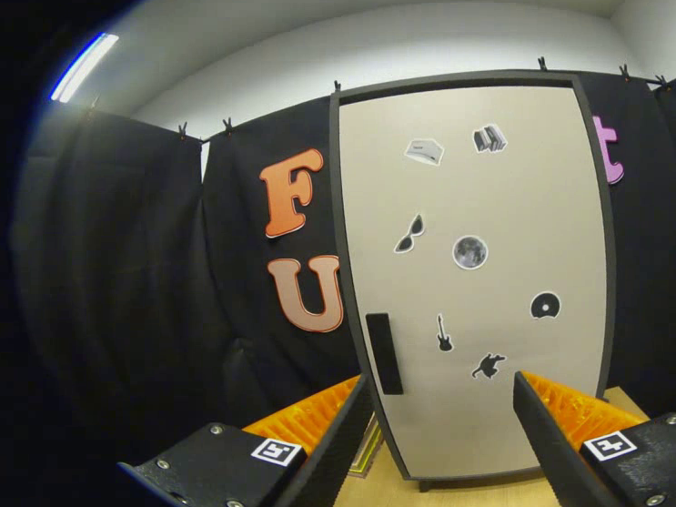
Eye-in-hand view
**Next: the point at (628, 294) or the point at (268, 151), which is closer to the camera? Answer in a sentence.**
Of the point at (628, 294) and the point at (268, 151), the lower depth value goes to the point at (628, 294).

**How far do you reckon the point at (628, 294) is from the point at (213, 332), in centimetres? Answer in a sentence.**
The actual distance between the point at (628, 294) and the point at (213, 332) is close to 161.5 centimetres.

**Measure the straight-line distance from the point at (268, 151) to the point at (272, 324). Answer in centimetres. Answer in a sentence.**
The real-world distance between the point at (268, 151) and the point at (272, 324) is approximately 77.9 centimetres.

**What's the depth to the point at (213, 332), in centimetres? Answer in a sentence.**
From the viewpoint of this photo, the point at (213, 332) is 110.7 centimetres away.

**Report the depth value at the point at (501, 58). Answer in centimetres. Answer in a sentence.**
The point at (501, 58) appears at a camera distance of 88.4 centimetres.

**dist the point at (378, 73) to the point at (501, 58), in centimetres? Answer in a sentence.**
The point at (501, 58) lies at a distance from the point at (378, 73) of about 54.7 centimetres.

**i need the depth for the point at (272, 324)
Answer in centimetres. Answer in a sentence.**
Along the camera's viewing axis, the point at (272, 324) is 115.5 centimetres out.

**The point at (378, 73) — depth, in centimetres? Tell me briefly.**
The scene depth at the point at (378, 73) is 108.3 centimetres.

